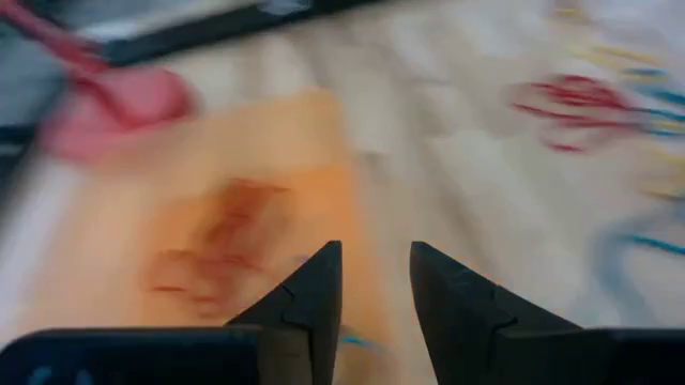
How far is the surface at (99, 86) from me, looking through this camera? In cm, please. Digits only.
35.2
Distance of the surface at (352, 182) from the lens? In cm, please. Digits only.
27.5
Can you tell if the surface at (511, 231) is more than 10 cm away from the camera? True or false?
True
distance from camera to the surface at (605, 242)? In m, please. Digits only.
0.209
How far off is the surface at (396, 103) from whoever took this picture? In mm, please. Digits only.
328
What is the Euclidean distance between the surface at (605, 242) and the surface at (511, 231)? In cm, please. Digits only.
5.3
